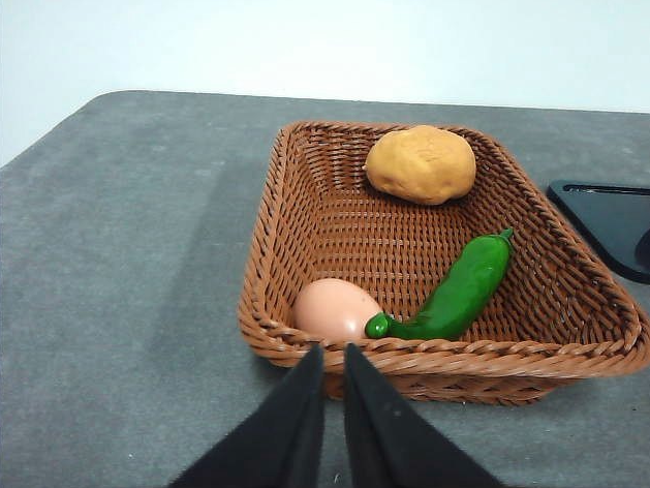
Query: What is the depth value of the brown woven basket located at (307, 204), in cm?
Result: Its depth is about 38.4 cm.
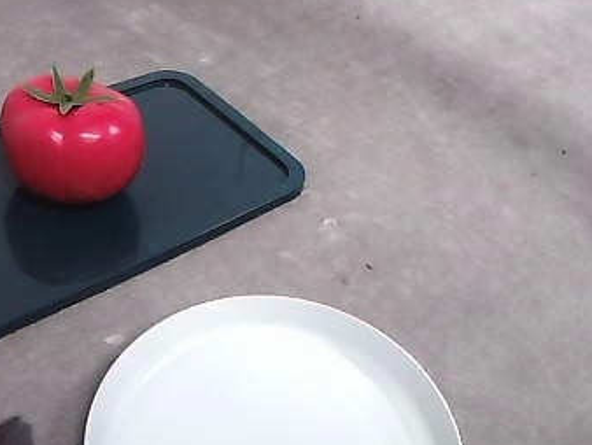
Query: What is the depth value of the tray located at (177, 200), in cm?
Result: Its depth is about 53.3 cm.
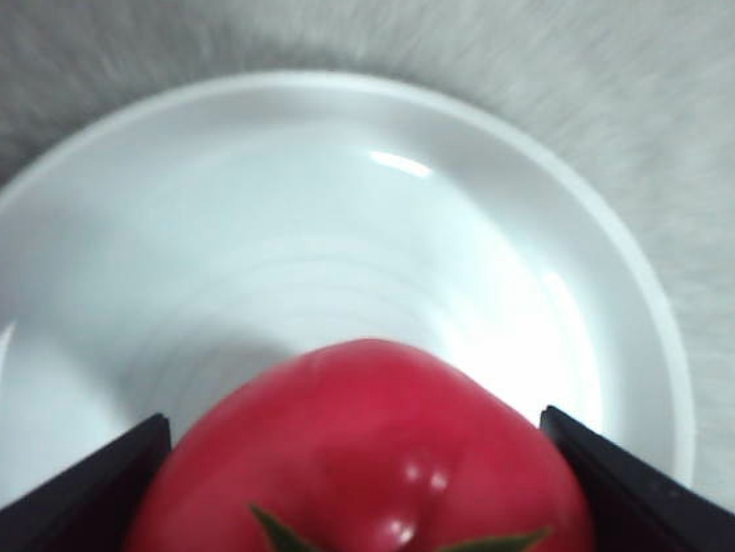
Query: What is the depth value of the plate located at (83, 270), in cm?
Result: Its depth is about 14.2 cm.
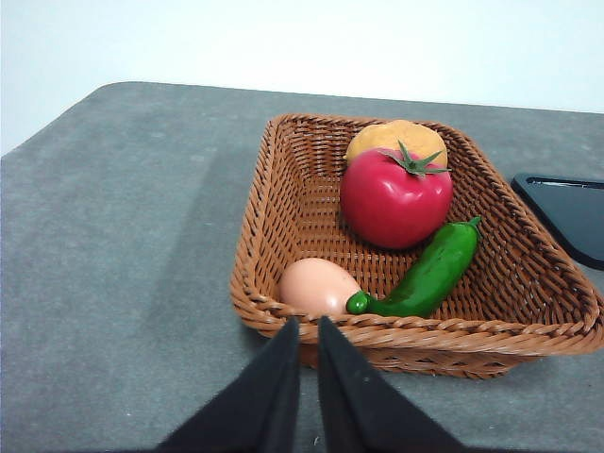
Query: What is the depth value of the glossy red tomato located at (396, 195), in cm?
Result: Its depth is about 30.1 cm.
